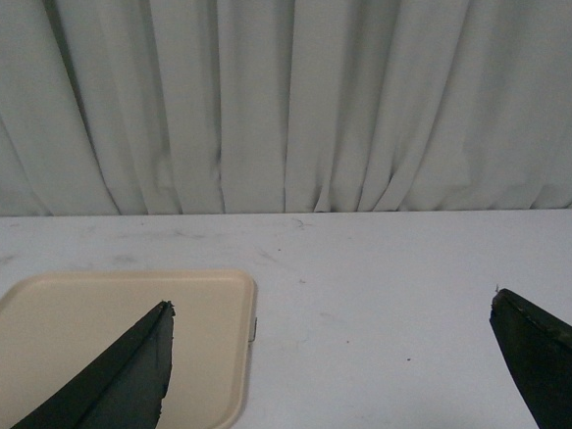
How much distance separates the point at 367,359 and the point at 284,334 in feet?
0.304

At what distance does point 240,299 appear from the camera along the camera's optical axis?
475mm

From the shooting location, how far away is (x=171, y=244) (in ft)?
1.897

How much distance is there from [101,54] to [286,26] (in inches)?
9.37

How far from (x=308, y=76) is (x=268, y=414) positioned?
15.31 inches

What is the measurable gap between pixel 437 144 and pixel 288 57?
0.249 meters

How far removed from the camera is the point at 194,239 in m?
0.588

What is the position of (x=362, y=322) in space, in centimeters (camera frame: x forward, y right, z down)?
(44.3, 8.7, 12.3)

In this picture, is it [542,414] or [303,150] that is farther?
[303,150]

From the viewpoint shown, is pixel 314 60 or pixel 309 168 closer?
pixel 314 60

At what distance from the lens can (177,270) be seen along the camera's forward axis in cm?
50.7

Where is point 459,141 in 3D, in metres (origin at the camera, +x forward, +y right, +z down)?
(0.568, 0.253, -0.107)

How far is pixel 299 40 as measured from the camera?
47.4 centimetres

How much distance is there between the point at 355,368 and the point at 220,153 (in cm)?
34.4

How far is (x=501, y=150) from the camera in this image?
1.895 feet

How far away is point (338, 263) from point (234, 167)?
0.674ft

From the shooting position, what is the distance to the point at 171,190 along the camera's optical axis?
0.609 m

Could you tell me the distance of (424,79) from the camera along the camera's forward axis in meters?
0.508

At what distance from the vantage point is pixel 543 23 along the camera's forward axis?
0.474 m

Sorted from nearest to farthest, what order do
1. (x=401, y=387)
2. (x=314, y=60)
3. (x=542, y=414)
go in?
1. (x=542, y=414)
2. (x=401, y=387)
3. (x=314, y=60)

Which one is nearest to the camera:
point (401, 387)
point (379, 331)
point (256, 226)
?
point (401, 387)

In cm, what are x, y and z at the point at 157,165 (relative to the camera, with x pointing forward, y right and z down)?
(57.9, -19.1, -7.4)

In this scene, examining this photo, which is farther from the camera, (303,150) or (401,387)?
(303,150)
